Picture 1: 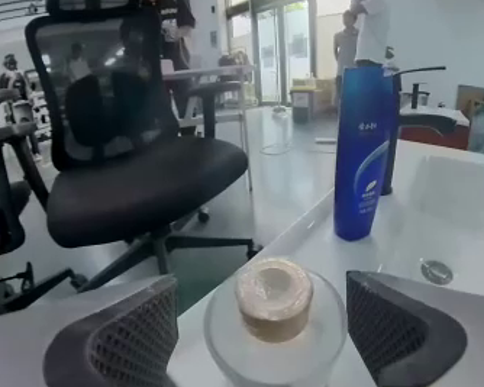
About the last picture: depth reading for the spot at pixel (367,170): 7.3 inches
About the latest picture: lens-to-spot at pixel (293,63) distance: 159.3 inches
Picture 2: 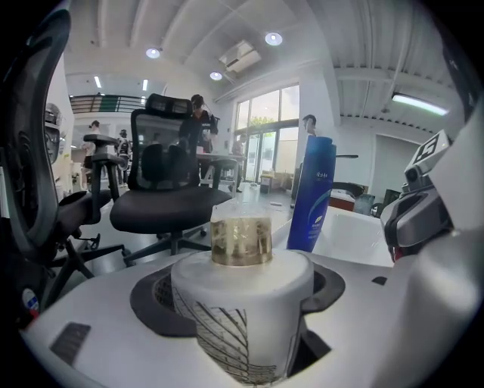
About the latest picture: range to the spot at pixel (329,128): 102.9 inches
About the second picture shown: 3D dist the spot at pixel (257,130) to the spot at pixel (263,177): 102.6 inches
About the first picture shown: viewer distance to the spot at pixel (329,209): 10.6 inches
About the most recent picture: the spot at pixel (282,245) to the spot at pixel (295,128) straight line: 180.7 inches
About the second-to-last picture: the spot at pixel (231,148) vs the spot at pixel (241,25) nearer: The spot at pixel (231,148)
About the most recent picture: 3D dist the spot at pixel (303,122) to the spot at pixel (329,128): 34.7 inches
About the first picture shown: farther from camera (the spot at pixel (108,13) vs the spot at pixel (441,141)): The spot at pixel (441,141)
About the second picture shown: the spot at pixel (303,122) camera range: 122.9 inches
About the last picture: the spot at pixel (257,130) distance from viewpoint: 181.6 inches
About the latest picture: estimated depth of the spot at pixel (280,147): 161.5 inches
